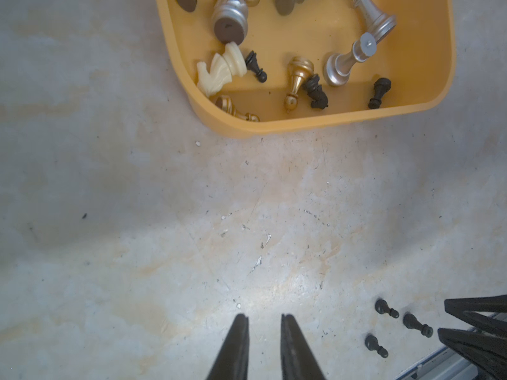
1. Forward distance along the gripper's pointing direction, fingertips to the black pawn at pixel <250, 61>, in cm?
15.1
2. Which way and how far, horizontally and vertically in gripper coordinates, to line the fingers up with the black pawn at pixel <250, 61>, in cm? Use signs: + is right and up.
[-0.5, 10.4]
